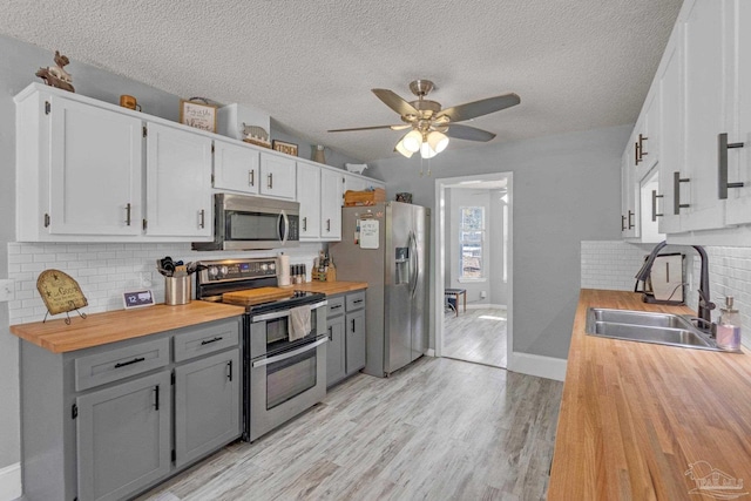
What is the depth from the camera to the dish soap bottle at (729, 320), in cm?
158.2
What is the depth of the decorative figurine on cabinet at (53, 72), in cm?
194.3
